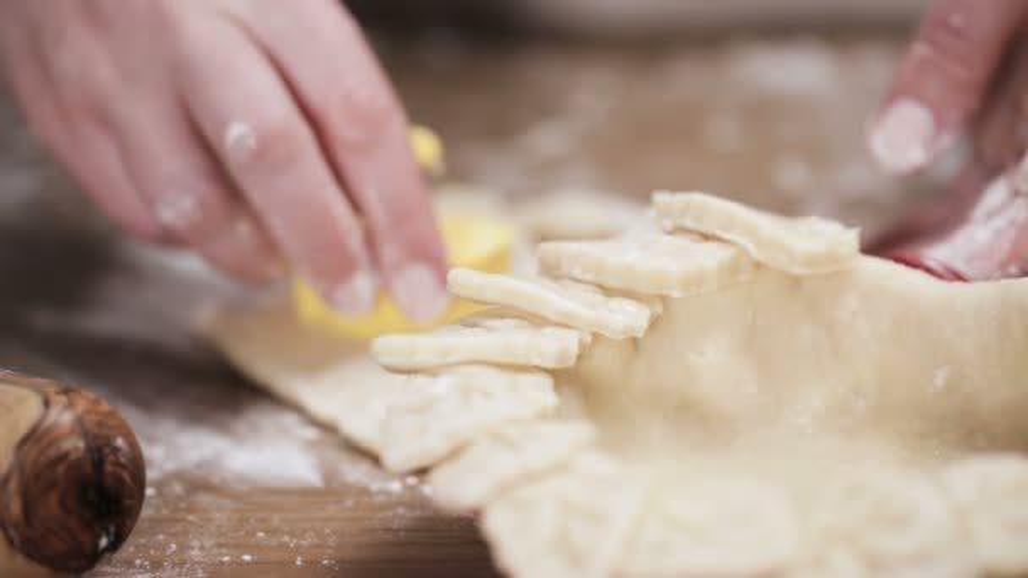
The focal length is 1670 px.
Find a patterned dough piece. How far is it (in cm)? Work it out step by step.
Position in the image: (650, 262)
Opposite edges: (540, 259), (751, 267)
Size in the image = √((751 − 540)² + (267 − 259)²) = 211 px
True size ≈ 4.2 cm
Depth = focal length × true size ÷ size in the image = 1670 × 4.2 ÷ 211 = 33.2 cm
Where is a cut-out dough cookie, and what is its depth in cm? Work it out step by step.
Position in the image: (481, 345)
Opposite edges: (372, 350), (582, 340)
Size in the image = √((582 − 372)² + (350 − 340)²) = 210 px
True size ≈ 4.0 cm
Depth = focal length × true size ÷ size in the image = 1670 × 4.0 ÷ 210 = 31.8 cm
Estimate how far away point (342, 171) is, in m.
0.43
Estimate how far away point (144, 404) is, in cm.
43.8
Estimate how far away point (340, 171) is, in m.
0.43
